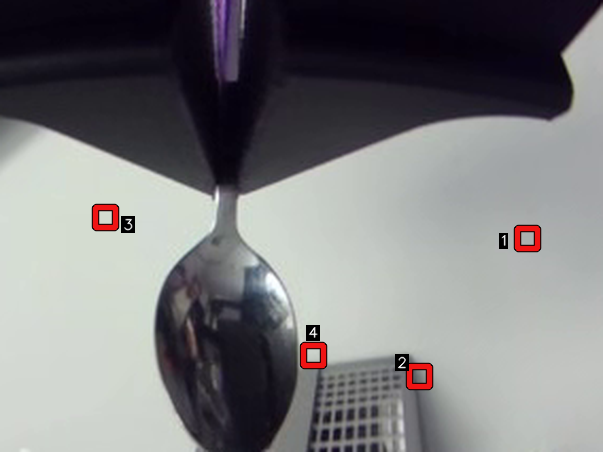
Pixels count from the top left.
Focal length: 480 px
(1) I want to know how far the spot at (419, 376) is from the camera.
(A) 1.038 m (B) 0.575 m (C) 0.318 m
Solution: C
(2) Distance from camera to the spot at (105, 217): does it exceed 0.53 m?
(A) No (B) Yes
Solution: A
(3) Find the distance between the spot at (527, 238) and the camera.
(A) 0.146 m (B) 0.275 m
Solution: B
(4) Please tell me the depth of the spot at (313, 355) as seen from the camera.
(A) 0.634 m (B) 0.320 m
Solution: B
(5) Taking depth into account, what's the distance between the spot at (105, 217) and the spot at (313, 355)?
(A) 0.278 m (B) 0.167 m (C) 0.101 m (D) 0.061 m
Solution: B
